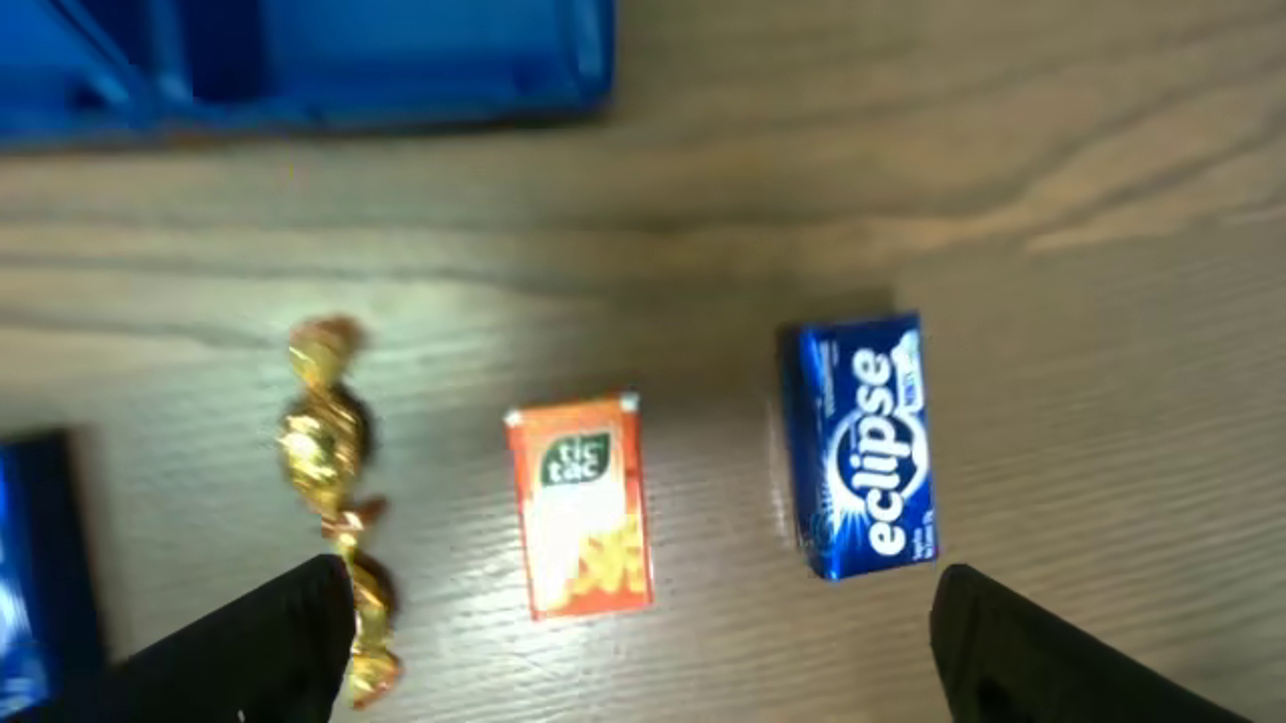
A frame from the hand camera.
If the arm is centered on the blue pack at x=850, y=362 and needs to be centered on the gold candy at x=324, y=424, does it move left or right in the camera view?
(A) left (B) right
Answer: A
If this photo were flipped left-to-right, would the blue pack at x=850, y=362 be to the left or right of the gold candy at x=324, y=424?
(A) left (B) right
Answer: A
